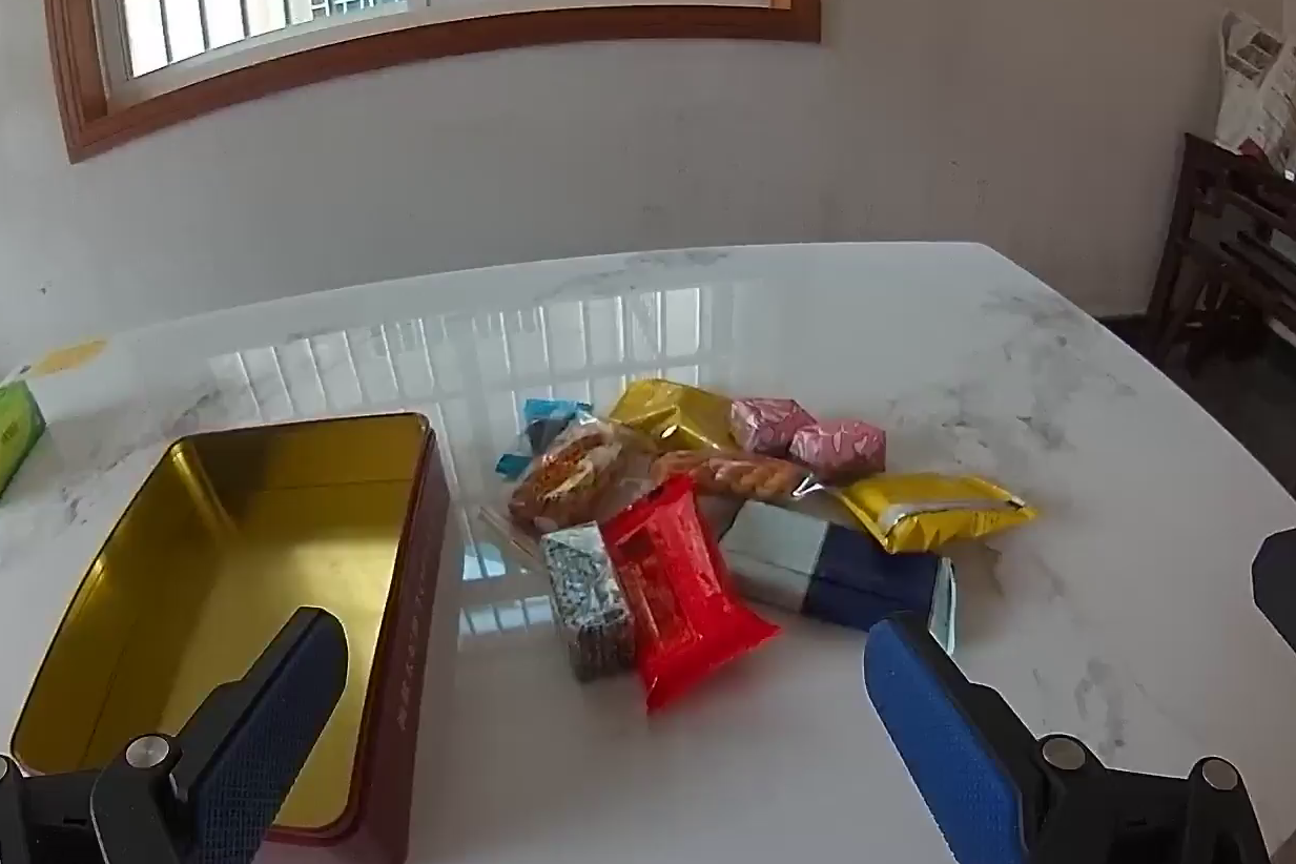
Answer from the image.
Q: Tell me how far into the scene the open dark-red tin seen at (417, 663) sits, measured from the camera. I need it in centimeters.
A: I'd estimate 25.4cm.
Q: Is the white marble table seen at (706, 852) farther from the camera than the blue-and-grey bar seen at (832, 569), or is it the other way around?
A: The blue-and-grey bar is the farther one.
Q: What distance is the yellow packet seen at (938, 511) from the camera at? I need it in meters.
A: 0.280m from the camera.
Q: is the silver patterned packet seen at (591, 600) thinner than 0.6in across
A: nope
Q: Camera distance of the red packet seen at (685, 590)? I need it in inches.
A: About 10.5in.
